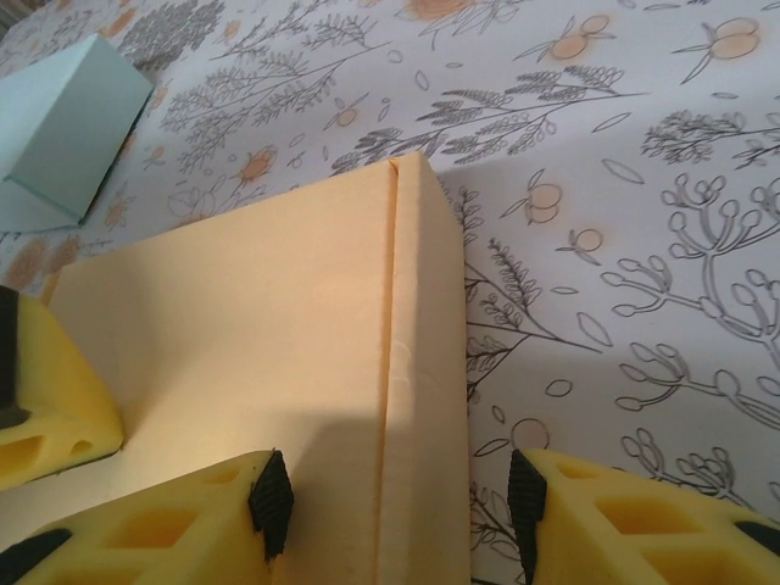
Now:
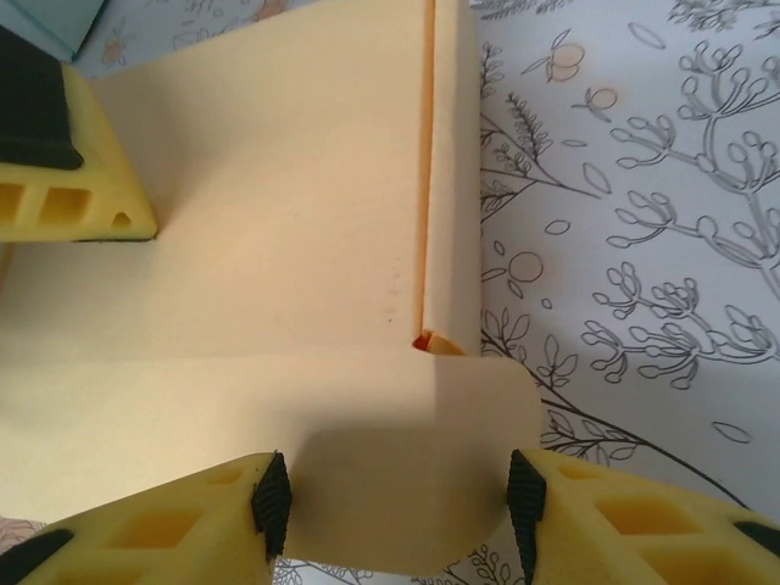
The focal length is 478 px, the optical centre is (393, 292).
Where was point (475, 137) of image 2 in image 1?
[459, 293]
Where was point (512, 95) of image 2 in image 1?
[494, 240]
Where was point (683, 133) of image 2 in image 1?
[679, 274]
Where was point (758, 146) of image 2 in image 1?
[766, 286]
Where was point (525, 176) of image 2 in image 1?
[518, 329]
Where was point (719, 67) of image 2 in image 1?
[705, 200]
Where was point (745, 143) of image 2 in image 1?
[750, 282]
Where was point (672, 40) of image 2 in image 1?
[649, 175]
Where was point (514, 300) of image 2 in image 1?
hidden
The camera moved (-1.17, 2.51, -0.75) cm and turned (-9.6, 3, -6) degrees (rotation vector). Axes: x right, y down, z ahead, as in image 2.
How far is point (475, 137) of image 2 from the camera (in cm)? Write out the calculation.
Same point in image 1: (459, 293)
Lens distortion: small
With the camera's turn undone = (459, 293) rotated by (9.6, -3, 6) degrees = (438, 218)
Parallax in y = 218 - 137 = 81 px
Pixels from centre = 218 - 292 = -74 px
Depth = (focal length * move down - pixels from centre * move ahead) / parallax = (478 * 2.51 - (-74) * (-0.75)) / 81 = (1199.78 - 55.5) / 81 = 1144.28 / 81 = 14.1 cm
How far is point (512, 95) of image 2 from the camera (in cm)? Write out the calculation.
Same point in image 1: (494, 240)
Lens distortion: small
With the camera's turn undone = (494, 240) rotated by (9.6, -3, 6) degrees = (480, 168)
Parallax in y = 168 - 95 = 73 px
Pixels from centre = 168 - 292 = -124 px
Depth = (focal length * move down - pixels from centre * move ahead) / parallax = (478 * 2.51 - (-124) * (-0.75)) / 73 = (1199.78 - 93) / 73 = 1106.78 / 73 = 15.2 cm
